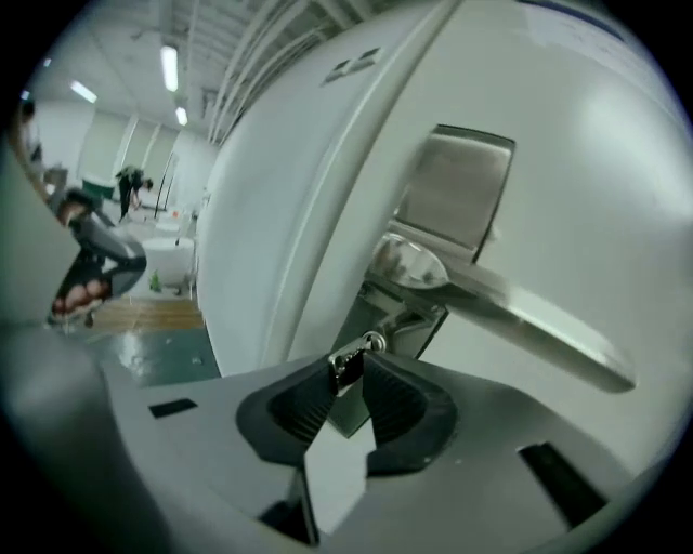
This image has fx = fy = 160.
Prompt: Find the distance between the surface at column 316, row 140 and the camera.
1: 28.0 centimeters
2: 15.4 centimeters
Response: 1

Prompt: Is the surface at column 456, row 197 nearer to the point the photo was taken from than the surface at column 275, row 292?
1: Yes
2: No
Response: 1

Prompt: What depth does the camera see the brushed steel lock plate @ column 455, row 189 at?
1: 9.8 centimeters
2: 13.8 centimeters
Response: 1

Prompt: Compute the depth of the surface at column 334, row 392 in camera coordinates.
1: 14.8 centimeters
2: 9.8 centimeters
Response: 2

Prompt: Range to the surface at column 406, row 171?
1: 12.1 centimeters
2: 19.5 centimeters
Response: 1

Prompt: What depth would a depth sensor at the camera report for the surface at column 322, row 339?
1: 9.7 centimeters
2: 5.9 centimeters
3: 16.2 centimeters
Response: 3

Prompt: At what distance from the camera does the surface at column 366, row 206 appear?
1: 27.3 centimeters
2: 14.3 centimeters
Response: 2

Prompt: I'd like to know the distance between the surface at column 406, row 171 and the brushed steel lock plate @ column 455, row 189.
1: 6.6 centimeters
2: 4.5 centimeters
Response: 2

